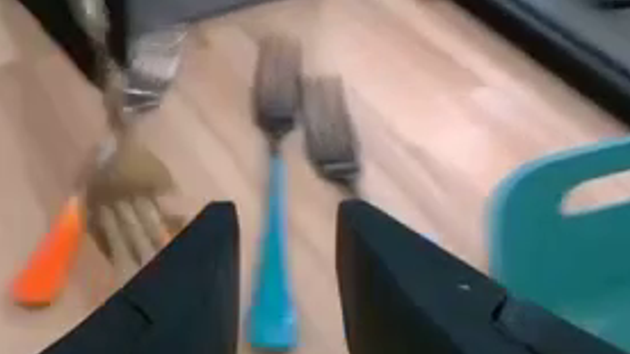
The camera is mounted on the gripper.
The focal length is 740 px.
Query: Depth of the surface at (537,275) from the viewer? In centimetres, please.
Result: 26.5 cm
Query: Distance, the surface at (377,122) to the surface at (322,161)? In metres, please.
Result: 0.043 m
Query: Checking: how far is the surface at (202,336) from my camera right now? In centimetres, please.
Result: 6.8 cm
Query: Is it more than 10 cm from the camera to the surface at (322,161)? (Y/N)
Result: Y
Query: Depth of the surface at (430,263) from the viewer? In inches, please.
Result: 3.4 in
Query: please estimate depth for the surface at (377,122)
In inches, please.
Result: 14.5 in
